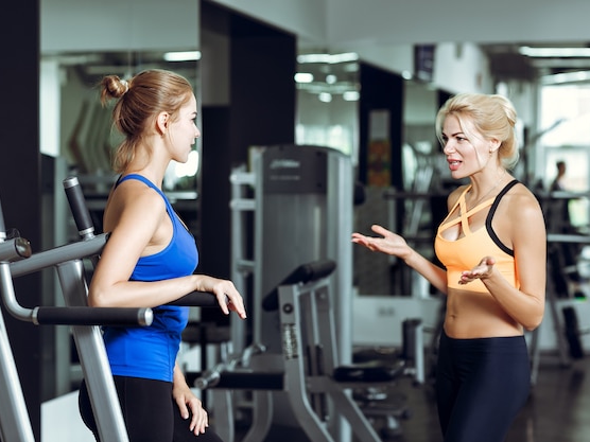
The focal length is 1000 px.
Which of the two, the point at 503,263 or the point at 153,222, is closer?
the point at 153,222

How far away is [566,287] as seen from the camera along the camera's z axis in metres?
7.96

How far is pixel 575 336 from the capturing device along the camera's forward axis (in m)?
7.77

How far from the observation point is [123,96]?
226 centimetres

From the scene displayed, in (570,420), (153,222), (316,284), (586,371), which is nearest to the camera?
(153,222)

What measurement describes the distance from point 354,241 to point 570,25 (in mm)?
5595

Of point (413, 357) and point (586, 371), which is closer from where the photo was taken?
point (413, 357)

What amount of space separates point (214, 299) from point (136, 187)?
328 millimetres

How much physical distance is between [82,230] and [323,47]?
6.47 meters

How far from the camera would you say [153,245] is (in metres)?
2.09

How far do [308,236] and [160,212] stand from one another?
10.1 feet

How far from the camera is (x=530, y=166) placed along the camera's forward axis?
831 centimetres

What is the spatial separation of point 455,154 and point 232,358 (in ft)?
7.22

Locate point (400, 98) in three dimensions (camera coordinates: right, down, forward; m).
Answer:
(0.90, -1.05, 8.54)

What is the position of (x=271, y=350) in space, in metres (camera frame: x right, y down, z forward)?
(-0.12, 0.65, 5.07)

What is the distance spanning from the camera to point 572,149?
838 cm

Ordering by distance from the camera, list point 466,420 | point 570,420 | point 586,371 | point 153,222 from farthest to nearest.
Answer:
point 586,371 > point 570,420 > point 466,420 > point 153,222

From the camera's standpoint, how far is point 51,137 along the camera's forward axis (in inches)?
180

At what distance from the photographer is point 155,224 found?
6.61 feet

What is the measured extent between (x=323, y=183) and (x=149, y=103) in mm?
2931

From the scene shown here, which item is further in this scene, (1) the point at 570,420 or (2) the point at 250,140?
(2) the point at 250,140

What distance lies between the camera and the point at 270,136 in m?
7.79

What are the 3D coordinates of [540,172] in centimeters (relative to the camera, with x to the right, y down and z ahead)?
(203, -40, 830)
